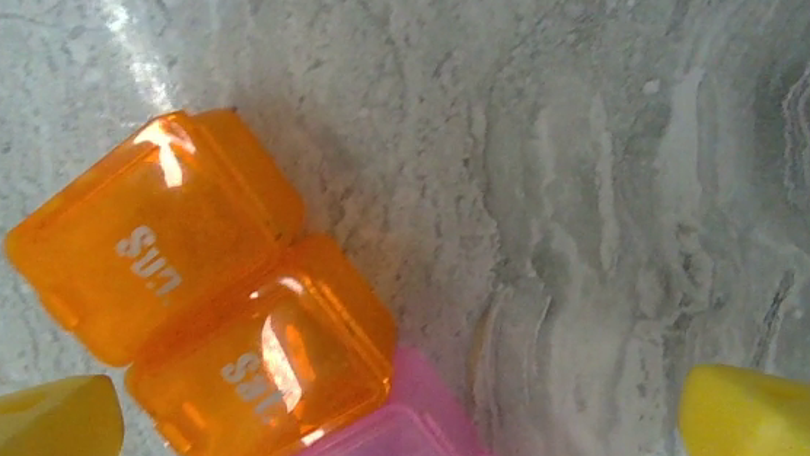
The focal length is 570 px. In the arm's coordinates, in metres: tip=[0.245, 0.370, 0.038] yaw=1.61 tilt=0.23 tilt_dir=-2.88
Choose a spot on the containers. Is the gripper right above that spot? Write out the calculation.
Containers: pixel (246, 327)
Spot straight below the gripper: (400, 393)
Gap right in the picture ≈ -0.024 m
Gap up in the picture ≈ 0.013 m
Picture right, in the arm's axes = (cos(yaw), sin(yaw)) = (cos(1.61), sin(1.61)) = (-0.039, 0.999)
Picture up, in the arm's axes = (-sin(yaw), cos(yaw)) = (-0.999, -0.039)
Move = gap right × picture right + gap up × picture up = -0.024 × (-0.039, 0.999) + 0.013 × (-0.999, -0.039) = (-0.012, -0.024) m
Target = tip + move = (0.245, 0.370) + (-0.012, -0.024) = (0.233, 0.346) m
Length of the move = √((-0.012)² + (-0.024)²) = 0.027 m
Lined up (within 0.02 m)? 0.027 ≥ 0.02, so no
